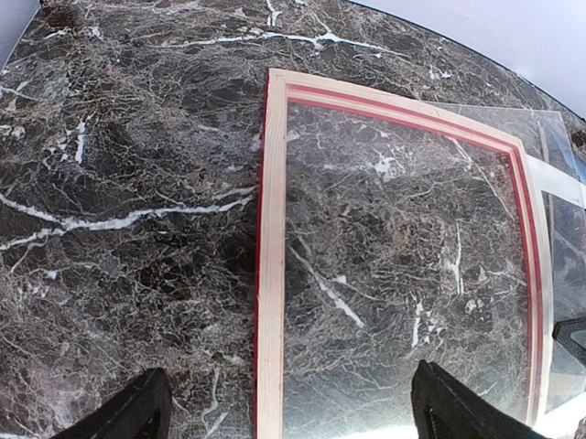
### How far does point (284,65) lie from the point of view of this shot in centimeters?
27.8

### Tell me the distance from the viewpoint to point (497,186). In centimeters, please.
31.2

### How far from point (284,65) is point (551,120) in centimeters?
49.9

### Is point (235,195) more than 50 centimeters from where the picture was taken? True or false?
False

